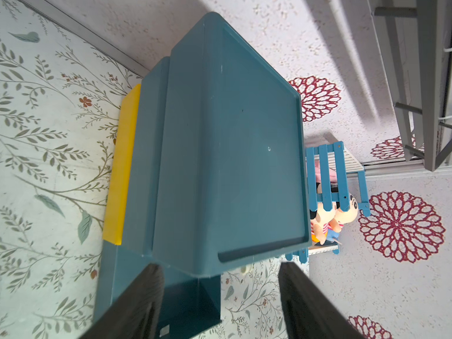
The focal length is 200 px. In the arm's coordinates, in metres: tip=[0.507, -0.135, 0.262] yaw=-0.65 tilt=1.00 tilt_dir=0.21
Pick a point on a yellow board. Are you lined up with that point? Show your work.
Yellow board: at (117, 195)
Spot straight below the gripper: (226, 272)
Offset right in the image ≈ 0.010 m (measured in the arm's xy plane; from this camera angle, the point appears left of the landing spot)
Offset up in the image ≈ 0.044 m
Image right, in the arm's axes = (cos(yaw), sin(yaw)) = (cos(-0.65), sin(-0.65)) = (0.796, -0.605)
Image up, in the arm's axes = (-sin(yaw), cos(yaw)) = (0.605, 0.796)
Move = offset right × image right + offset up × image up = 0.010 × (0.796, -0.605) + 0.044 × (0.605, 0.796) = (0.035, 0.029) m
New position = tip + move = (0.507, -0.135) + (0.035, 0.029) = (0.542, -0.106) m
Distance to move = √(0.035² + 0.029²) = 0.045 m
Lined up (within 0.02 m)? 0.045 ≥ 0.02, so no
